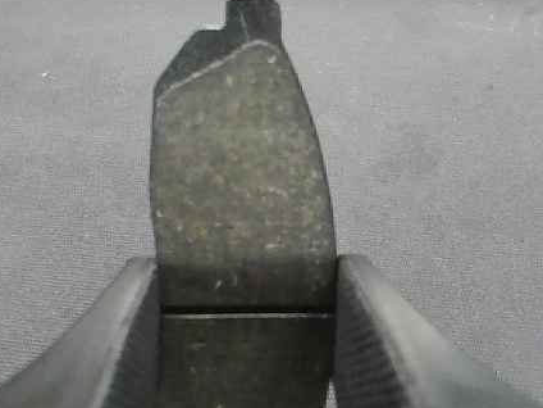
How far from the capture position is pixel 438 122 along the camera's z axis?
18.49 inches

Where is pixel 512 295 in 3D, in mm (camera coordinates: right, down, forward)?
(137, 51, 372)

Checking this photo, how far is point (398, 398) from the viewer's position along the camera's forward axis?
8.1 centimetres

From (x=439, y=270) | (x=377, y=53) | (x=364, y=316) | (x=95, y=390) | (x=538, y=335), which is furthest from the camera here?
(x=377, y=53)

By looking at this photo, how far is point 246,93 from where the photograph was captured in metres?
0.128

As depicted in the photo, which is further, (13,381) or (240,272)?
(240,272)

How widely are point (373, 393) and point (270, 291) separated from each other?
1.42 inches

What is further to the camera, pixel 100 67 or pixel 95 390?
pixel 100 67

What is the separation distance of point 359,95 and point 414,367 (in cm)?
42.6

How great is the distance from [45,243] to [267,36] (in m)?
0.323

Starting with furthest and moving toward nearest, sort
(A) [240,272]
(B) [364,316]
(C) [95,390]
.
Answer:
(A) [240,272] > (B) [364,316] > (C) [95,390]

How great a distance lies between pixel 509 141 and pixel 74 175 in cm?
31.0

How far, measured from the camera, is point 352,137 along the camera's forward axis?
0.462m

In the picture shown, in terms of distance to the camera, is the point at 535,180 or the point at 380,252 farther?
the point at 535,180

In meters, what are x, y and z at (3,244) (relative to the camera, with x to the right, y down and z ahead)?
(-0.176, 0.026, 0.412)

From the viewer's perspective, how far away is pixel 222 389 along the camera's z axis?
131mm

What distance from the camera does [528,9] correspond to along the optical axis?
22.12 inches

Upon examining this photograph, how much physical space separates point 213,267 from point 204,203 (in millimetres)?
13

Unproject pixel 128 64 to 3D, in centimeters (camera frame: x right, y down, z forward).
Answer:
(-12.4, -12.1, 53.6)

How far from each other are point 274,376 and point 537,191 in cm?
34.1

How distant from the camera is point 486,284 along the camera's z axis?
37.7 cm

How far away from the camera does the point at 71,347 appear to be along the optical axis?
0.295 feet

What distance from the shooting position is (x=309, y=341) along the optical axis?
128 millimetres
